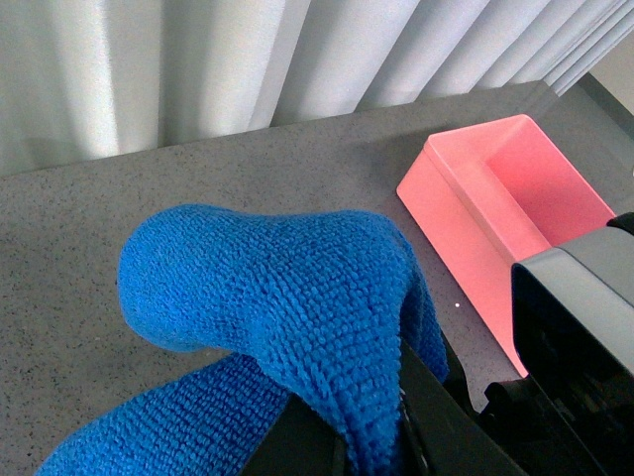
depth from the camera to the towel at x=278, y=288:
7.8 cm
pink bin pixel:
x=495, y=198
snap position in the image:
not in view
